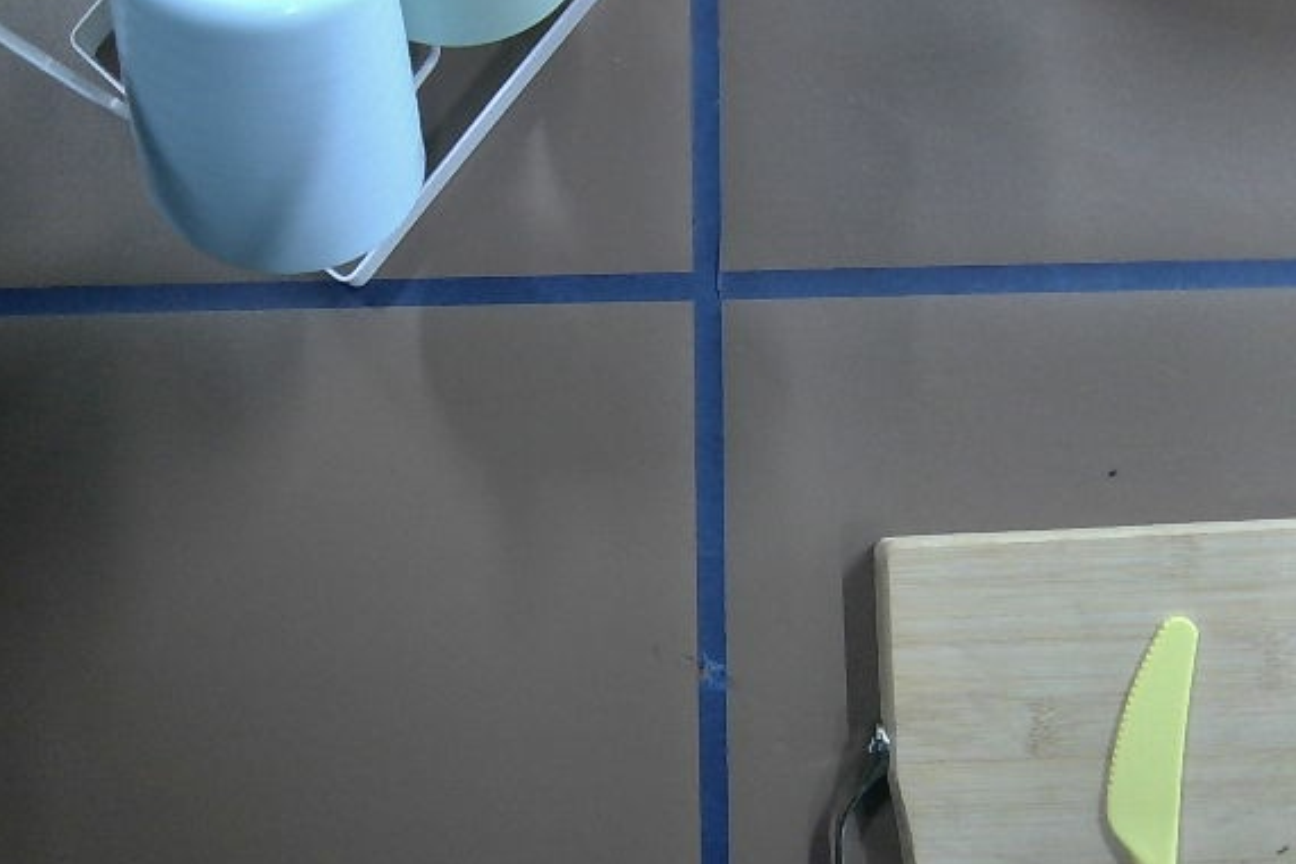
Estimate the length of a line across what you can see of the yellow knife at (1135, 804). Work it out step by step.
Real size ≈ 2.4 cm
Edges: (1105, 803), (1182, 808)
Size in the image = sqrt((1182 - 1105)^2 + (808 - 803)^2) = 77 px
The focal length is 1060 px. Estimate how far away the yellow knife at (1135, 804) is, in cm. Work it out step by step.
Distance = focal length * real size / size in the image = 1060 * 2.4 / 77 = 33.0 cm
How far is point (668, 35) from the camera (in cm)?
36.1
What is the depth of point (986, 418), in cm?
35.7
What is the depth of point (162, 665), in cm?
36.7
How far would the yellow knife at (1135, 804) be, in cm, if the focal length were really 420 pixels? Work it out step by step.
Distance = focal length * real size / size in the image = 420 * 2.4 / 77 = 13.1 cm
